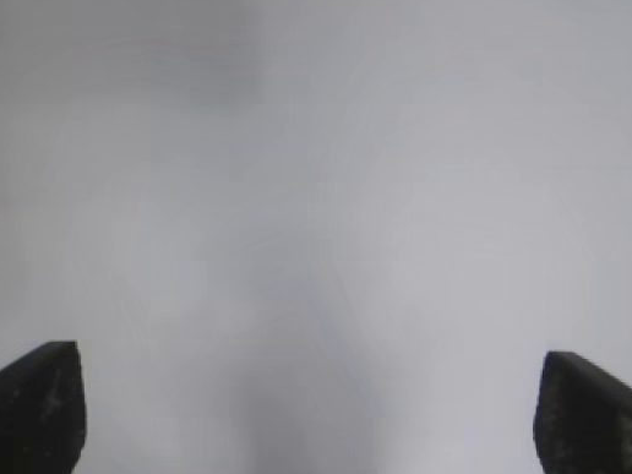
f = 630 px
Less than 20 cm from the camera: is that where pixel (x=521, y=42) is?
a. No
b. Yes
a

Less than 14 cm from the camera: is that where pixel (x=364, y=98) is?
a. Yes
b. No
b

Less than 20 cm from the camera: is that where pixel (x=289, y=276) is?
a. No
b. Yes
a

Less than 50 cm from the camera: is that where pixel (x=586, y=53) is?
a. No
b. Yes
b

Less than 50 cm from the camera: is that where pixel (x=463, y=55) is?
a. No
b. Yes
b

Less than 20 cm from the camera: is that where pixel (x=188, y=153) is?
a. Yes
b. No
b

